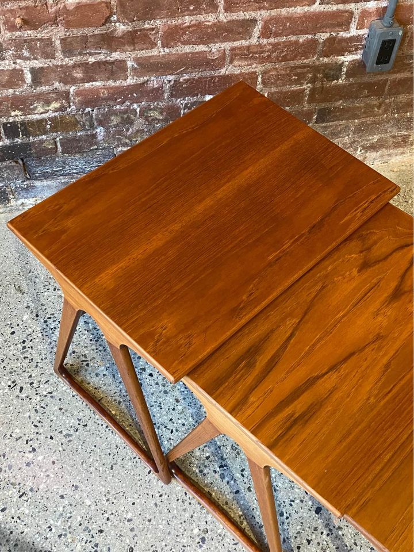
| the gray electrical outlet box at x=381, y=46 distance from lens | 6 feet |
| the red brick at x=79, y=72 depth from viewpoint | 6 feet |
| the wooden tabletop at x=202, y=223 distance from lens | 5 feet |
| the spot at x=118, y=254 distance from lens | 5 feet |
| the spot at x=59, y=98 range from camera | 6 feet |
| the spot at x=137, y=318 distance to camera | 5 feet |
